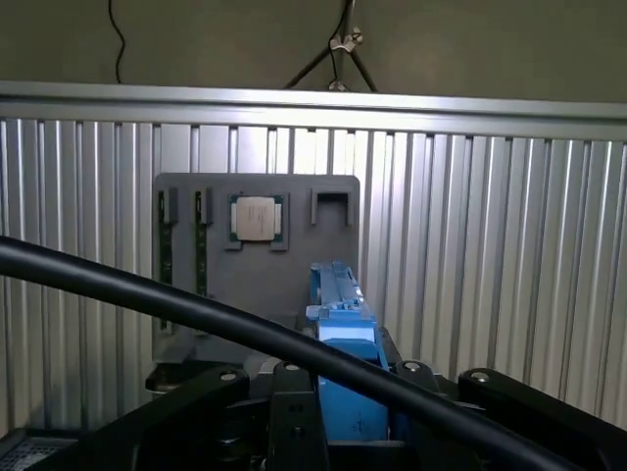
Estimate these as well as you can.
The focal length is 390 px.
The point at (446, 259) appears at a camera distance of 40 cm.
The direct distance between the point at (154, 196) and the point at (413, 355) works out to 31 cm.
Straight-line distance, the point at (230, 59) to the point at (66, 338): 103 cm.
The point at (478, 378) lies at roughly 10 cm from the camera.
